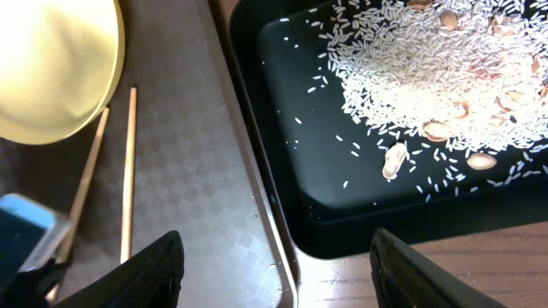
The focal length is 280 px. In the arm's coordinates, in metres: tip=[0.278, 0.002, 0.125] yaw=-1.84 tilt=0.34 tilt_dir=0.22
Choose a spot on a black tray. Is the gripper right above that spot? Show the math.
Black tray: at (334, 214)
Going straight down, the gripper lands at: (299, 174)
Offset right in the picture ≈ 0.028 m
Offset up in the picture ≈ -0.032 m
Picture right, in the arm's axes = (cos(yaw), sin(yaw)) = (cos(-1.84), sin(-1.84)) = (-0.266, -0.964)
Picture up, in the arm's axes = (-sin(yaw), cos(yaw)) = (0.964, -0.266)
Move = offset right · picture right + offset up · picture up = 0.028 · (-0.266, -0.964) + (-0.032) · (0.964, -0.266) = (-0.038, -0.018) m
Goal = tip + move = (0.278, 0.002) + (-0.038, -0.018) = (0.240, -0.016) m
Length of the move = √((-0.038)² + (-0.018)²) = 0.042 m
Lined up (within 0.02 m)? 0.042 ≥ 0.02, so no
